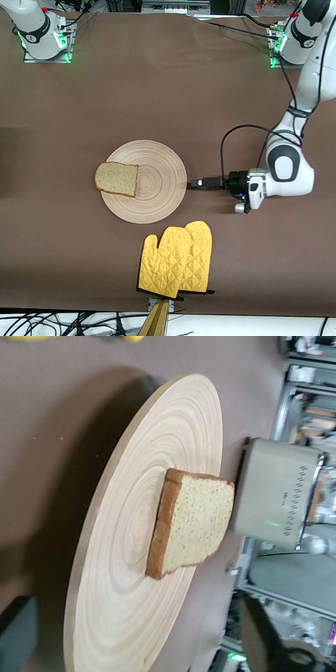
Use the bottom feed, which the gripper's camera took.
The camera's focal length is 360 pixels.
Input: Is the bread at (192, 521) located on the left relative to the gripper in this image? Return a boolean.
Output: false
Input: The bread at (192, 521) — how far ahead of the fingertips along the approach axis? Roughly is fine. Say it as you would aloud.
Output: nine inches
